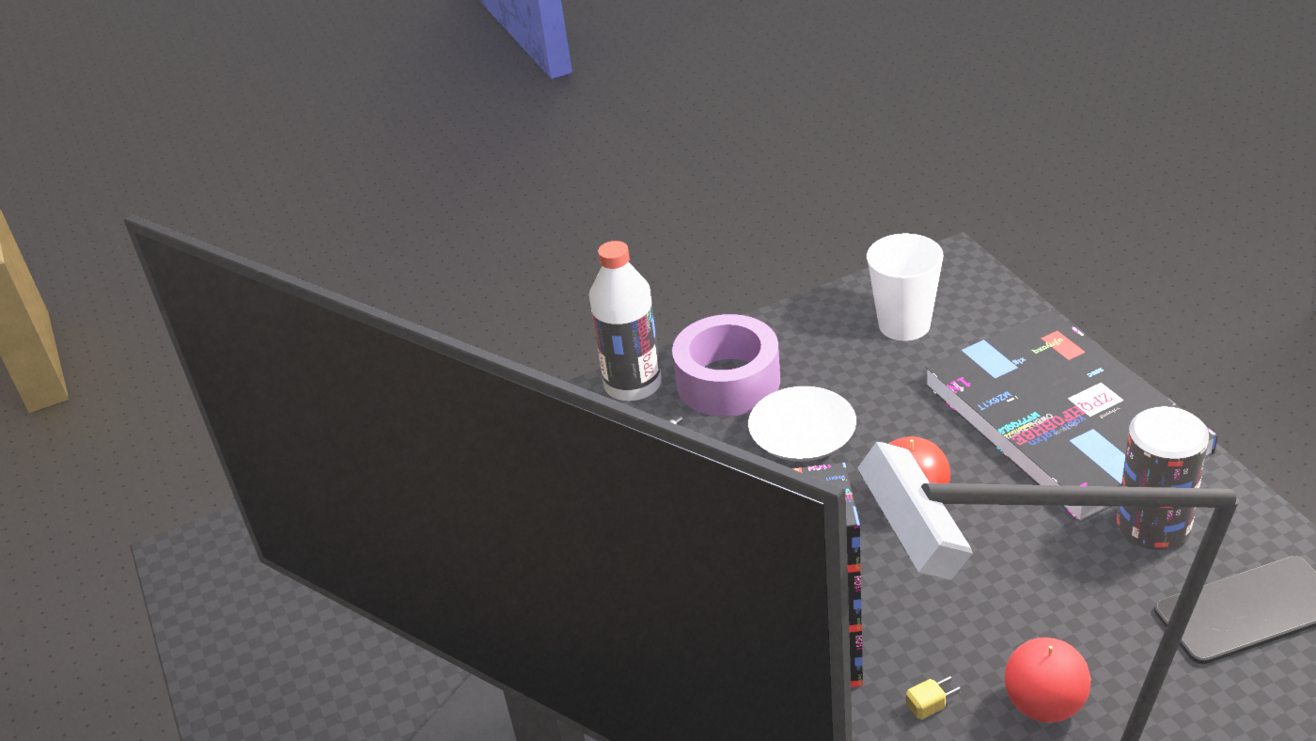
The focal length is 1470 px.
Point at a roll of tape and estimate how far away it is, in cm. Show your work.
Location: (723, 345)
Edge pixels: (674, 371), (778, 358)
Size in the image = √((778 − 674)² + (371 − 358)²) = 105 px
True size ≈ 10.8 cm
Depth = focal length × true size / size in the image = 1470 × 10.8 / 105 = 151.2 cm
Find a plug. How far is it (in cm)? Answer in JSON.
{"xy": [929, 697], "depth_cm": 121.3}
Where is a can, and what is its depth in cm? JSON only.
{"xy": [1165, 463], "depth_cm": 126.3}
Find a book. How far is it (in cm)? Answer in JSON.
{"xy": [1049, 402], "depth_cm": 146.4}
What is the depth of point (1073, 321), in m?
2.79
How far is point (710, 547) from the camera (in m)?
0.88
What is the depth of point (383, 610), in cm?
120.6
